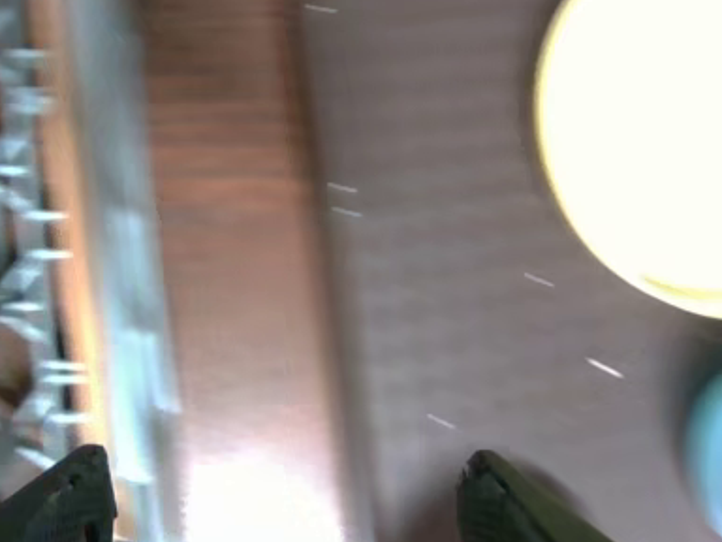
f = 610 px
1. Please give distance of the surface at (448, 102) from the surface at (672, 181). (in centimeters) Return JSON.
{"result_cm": 12.5}
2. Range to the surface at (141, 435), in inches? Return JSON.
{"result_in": 6.6}
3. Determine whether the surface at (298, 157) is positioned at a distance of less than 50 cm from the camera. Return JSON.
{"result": true}
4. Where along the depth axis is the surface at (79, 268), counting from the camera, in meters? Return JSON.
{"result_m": 0.243}
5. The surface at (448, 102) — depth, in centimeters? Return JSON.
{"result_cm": 29.8}
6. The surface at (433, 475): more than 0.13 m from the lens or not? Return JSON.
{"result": true}
